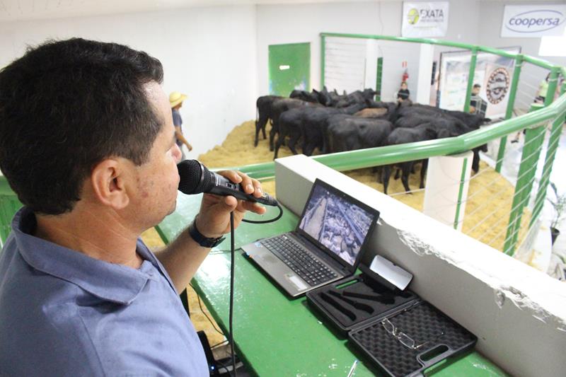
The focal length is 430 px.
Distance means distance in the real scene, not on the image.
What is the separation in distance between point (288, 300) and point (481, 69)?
7603mm

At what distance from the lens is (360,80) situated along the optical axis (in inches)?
301

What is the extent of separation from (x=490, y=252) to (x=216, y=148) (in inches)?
193

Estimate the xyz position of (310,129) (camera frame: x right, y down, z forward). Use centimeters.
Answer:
(34, -73, 530)

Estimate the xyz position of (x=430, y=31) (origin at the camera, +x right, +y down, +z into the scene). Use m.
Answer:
(2.93, -3.12, 8.48)

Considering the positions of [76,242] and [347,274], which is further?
[347,274]

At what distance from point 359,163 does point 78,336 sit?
1.44 metres

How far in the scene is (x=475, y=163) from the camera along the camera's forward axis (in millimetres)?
5117

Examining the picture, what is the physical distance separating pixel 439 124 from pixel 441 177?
3165mm

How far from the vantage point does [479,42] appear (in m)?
9.79

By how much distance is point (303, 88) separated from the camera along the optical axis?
7.63m

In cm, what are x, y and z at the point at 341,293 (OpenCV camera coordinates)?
(15, 28, 113)

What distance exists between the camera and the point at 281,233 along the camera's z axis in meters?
1.47

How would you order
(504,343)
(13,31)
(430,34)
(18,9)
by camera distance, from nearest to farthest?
(504,343)
(18,9)
(13,31)
(430,34)

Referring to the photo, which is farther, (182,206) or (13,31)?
(13,31)

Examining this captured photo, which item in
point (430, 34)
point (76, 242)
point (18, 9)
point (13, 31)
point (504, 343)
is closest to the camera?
point (76, 242)

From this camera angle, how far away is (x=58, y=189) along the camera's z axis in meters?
0.61

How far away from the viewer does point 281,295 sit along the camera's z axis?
46.1 inches

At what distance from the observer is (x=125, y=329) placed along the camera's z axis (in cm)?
61

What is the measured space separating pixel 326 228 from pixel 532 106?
229 cm

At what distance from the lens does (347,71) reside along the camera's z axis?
25.3 feet

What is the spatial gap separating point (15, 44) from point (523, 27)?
9329 mm

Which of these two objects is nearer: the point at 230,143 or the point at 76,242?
the point at 76,242
